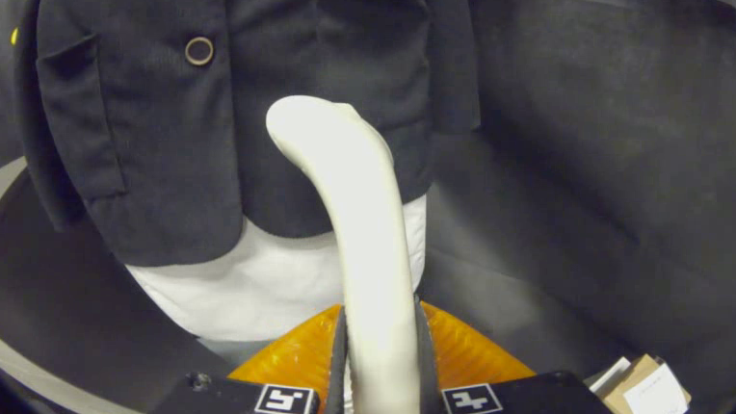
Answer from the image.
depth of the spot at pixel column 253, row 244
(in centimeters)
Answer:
26.0 centimeters
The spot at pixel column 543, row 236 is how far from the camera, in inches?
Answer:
18.6 inches
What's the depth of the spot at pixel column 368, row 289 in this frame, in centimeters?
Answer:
12.4 centimeters
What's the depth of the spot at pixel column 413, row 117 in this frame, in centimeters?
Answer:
25.6 centimeters
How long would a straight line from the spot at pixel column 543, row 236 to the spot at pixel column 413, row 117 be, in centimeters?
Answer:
37.3 centimeters
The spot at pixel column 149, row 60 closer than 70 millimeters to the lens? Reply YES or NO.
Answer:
NO
